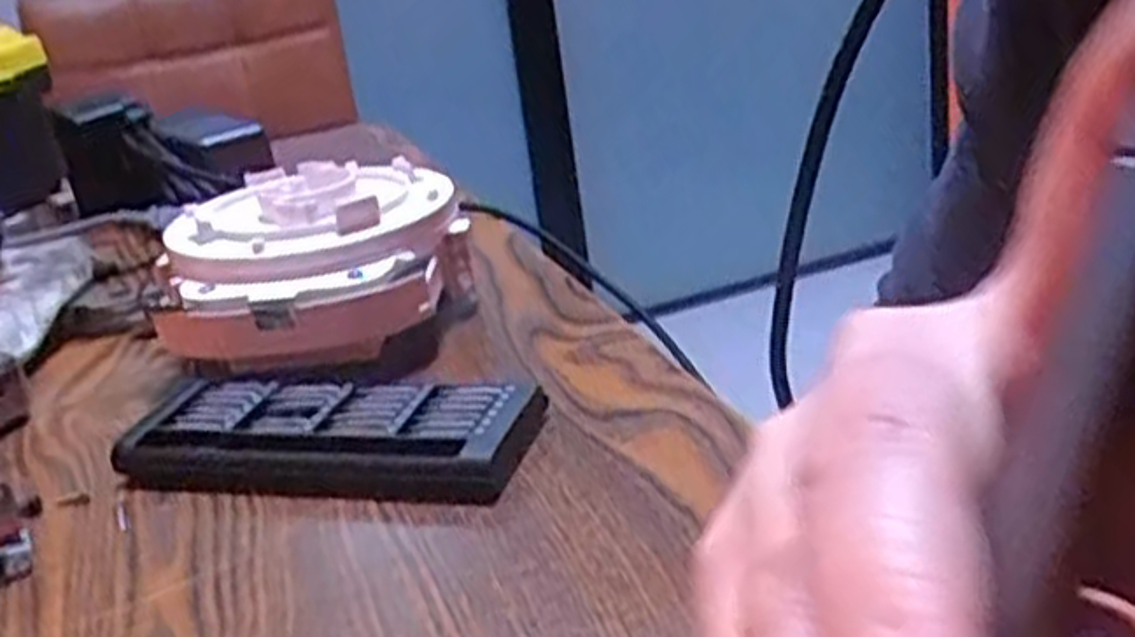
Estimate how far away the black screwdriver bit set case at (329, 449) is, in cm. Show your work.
Edges: (121, 435), (531, 443)
Physical span: about 15.6 cm
Span in pixels = sqrt((531 - 121)^2 + (443 - 435)^2) = 410 px
Focal length: about 1180 px
Depth = focal length * physical span / span in pixels = 1180 * 15.6 / 410 = 44.9 cm
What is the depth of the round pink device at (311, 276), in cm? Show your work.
Edges: (155, 276), (469, 252)
Physical span: about 14.9 cm
Span in pixels = sqrt((469 - 155)^2 + (276 - 252)^2) = 315 px
Depth = focal length * physical span / span in pixels = 1180 * 14.9 / 315 = 55.8 cm
